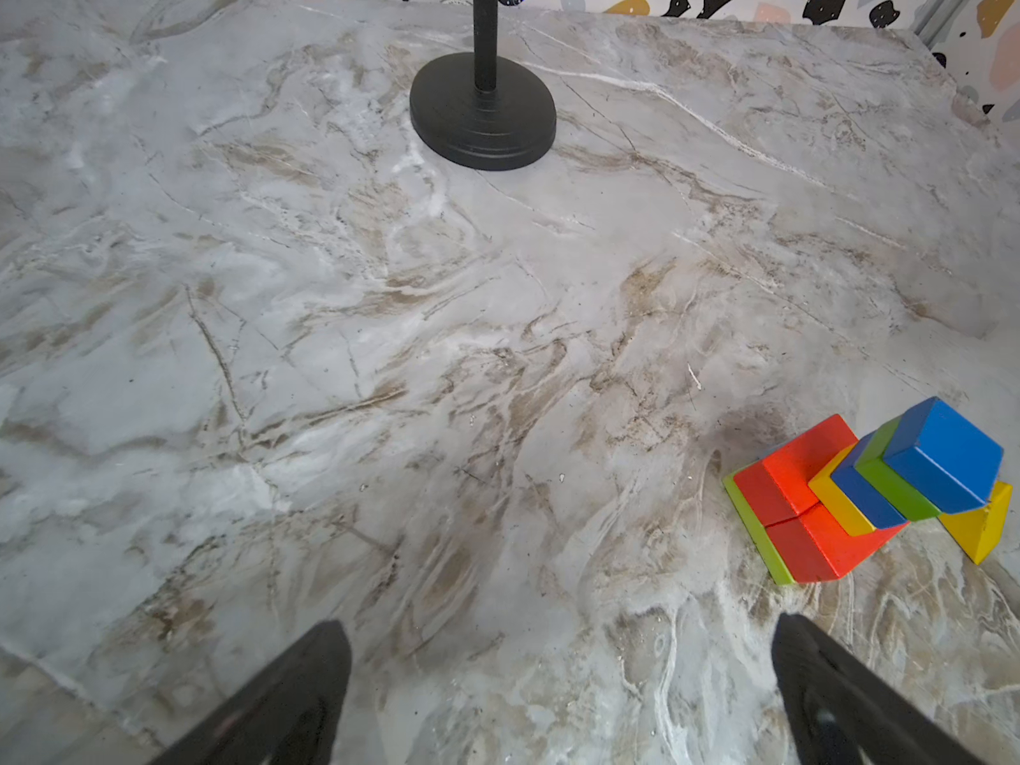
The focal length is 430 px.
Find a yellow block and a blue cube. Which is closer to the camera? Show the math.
Yellow block: at (973, 527), depth ≈ 25.4 cm
Blue cube: at (943, 455), depth ≈ 15.9 cm
Comparison: 15.9 < 25.4
Closer: blue cube
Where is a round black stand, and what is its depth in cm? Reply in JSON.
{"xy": [480, 102], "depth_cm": 32.7}
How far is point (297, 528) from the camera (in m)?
0.210
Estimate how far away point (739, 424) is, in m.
0.275
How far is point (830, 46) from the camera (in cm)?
50.0
